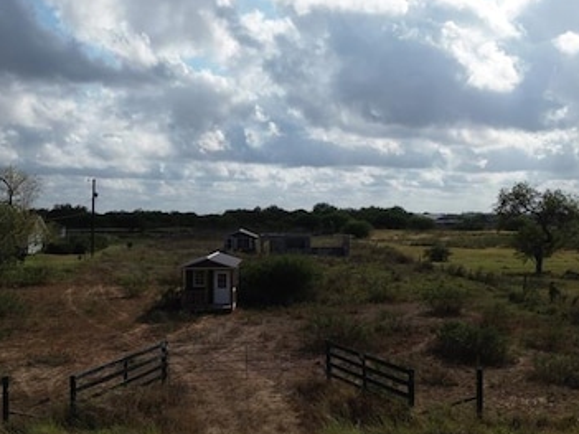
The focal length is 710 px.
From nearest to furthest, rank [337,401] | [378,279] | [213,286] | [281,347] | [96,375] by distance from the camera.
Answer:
[337,401]
[96,375]
[281,347]
[213,286]
[378,279]

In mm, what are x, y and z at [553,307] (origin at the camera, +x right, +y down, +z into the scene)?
(11149, 3853, 30571)

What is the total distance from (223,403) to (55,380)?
17.7 feet

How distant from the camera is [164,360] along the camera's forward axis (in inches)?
634

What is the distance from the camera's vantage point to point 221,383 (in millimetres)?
16691

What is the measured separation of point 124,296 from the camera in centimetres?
3678

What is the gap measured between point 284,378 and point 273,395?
1.78m

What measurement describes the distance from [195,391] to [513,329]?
13377 mm

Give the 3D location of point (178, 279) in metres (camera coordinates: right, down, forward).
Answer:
(-6.39, 3.63, 40.82)

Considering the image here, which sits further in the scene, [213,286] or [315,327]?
[213,286]

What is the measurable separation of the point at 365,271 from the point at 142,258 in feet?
78.5

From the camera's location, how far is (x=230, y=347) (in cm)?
2229

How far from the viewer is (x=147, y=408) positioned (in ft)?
43.0

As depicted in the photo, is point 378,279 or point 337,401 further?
point 378,279

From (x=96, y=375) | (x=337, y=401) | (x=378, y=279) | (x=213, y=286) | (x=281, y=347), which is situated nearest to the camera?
(x=337, y=401)

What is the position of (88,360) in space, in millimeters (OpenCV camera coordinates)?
(-5862, 4183, 20454)

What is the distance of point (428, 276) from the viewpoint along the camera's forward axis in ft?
156

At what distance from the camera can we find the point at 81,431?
1152 cm

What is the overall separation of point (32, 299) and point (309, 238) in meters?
36.9

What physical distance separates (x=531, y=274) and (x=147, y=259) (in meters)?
32.4

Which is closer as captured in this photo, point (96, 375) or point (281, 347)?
point (96, 375)

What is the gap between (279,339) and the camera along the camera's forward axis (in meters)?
23.4

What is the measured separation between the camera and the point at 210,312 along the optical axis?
30.8m
